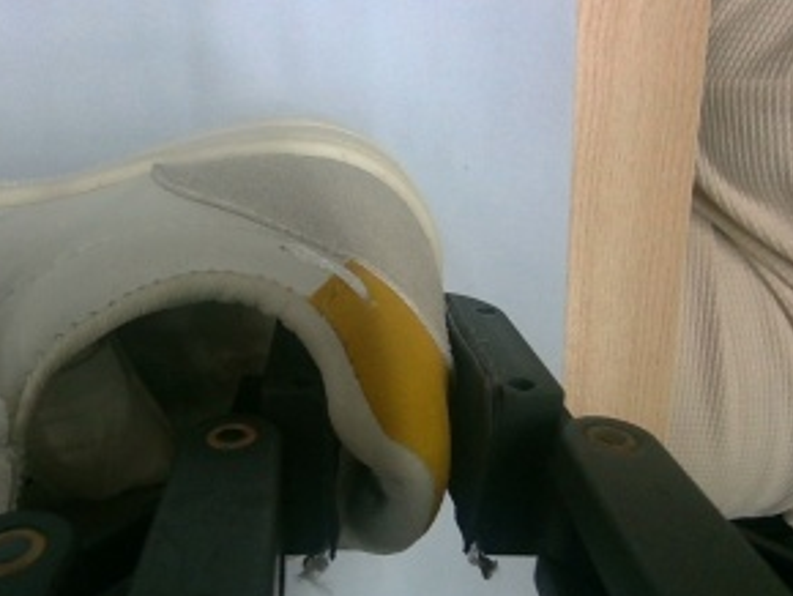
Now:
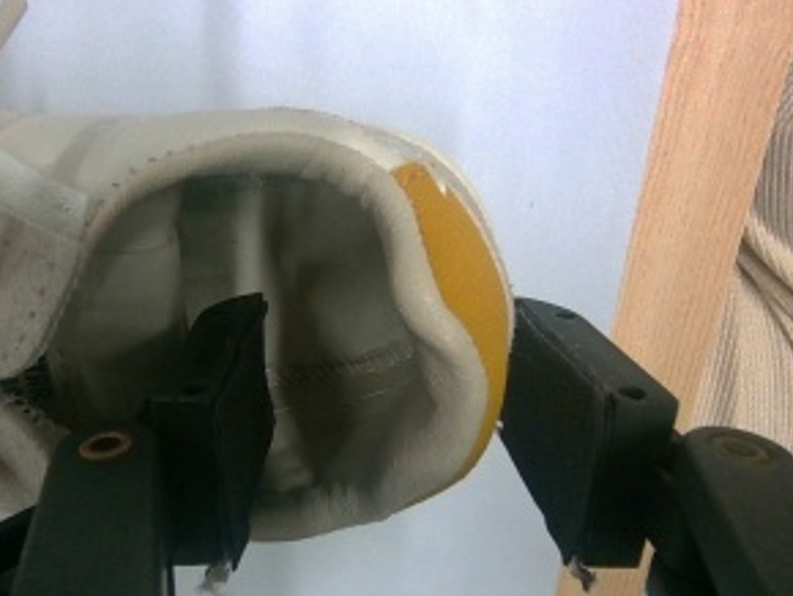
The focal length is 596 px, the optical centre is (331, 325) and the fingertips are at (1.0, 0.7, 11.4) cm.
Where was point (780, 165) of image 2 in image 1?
[732, 120]
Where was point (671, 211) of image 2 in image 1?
[616, 161]
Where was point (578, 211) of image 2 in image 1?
[512, 170]
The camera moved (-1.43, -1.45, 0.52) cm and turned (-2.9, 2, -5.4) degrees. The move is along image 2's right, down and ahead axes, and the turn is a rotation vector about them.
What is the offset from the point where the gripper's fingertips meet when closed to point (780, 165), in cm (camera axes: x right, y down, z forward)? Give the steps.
Match in image 1: (732, 120)
Lens distortion: small
With the camera's turn undone = (732, 120) rotated by (2.9, -2, 5.4) degrees = (728, 129)
Shift in x = 728 − 780 = -52 px
Pixels from centre = 728 − 331 = 397 px
Depth = (focal length × move right − pixels from centre × move ahead) ÷ shift = (596 × (-1.43) − 397 × 0.52) ÷ (-52) = (-852.28 − 206.44) ÷ (-52) = -1058.72 ÷ (-52) = 20.4 cm
Right of the camera ≈ 15.6 cm
Down from the camera ≈ -5.6 cm
Offset = (right, down, depth) − fingertips = (15.6, -5.6, 20.4) − (1.0, 0.7, 11.4) = (14.6, -6.3, 9.0) cm
Is that point where the fingertips would close? no
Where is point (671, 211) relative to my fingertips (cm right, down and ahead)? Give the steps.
Match in image 1: (616, 161)
Lens distortion: small
With the camera's turn undone = (616, 161) rotated by (2.9, -2, 5.4) degrees = (610, 158)
Shift in x = 610 − 671 = -61 px
Pixels from centre = 610 − 331 = 279 px
Depth = (focal length × move right − pixels from centre × move ahead) ÷ shift = (596 × (-1.43) − 279 × 0.52) ÷ (-61) = (-852.28 − 145.08) ÷ (-61) = -997.36 ÷ (-61) = 16.4 cm
Right of the camera = (x − centre x) × depth ÷ focal length = (671 − 331) × 16.4 ÷ 596 = 9.4 cm
Down from the camera = (y − centre y) × depth ÷ focal length = (211 − 325) × 16.4 ÷ 596 = -3.1 cm
Offset = (right, down, depth) − fingertips = (9.4, -3.1, 16.4) − (1.0, 0.7, 11.4) = (8.4, -3.8, 5.0) cm
Is that point where the fingertips would close? no
